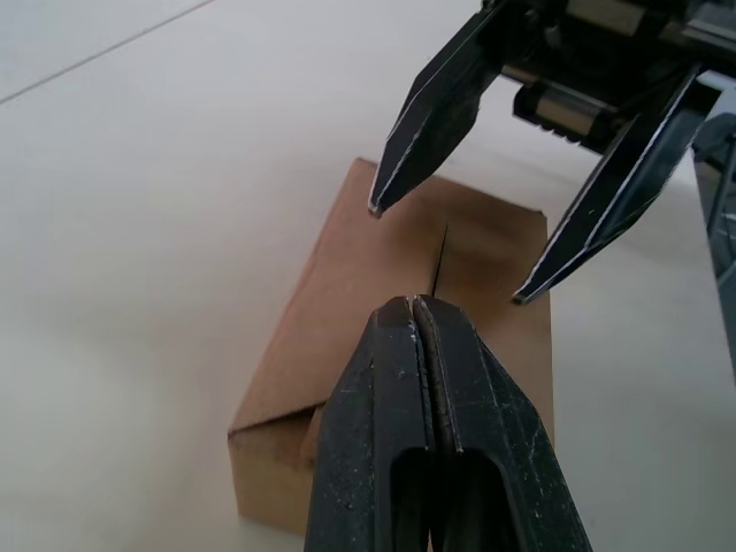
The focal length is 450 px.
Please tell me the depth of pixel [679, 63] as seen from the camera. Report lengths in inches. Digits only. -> 4.2
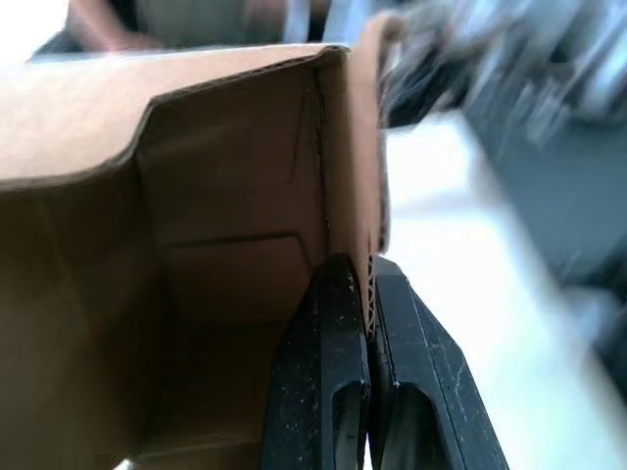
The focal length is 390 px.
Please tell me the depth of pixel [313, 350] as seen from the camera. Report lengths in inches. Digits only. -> 2.4
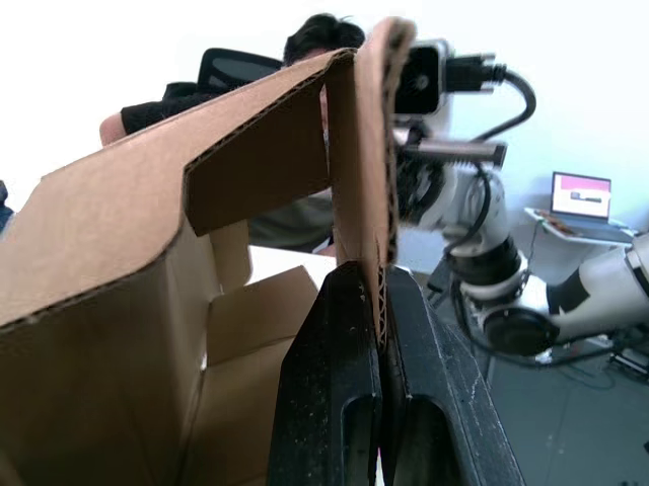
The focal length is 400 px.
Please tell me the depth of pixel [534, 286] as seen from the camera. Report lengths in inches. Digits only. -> 14.5
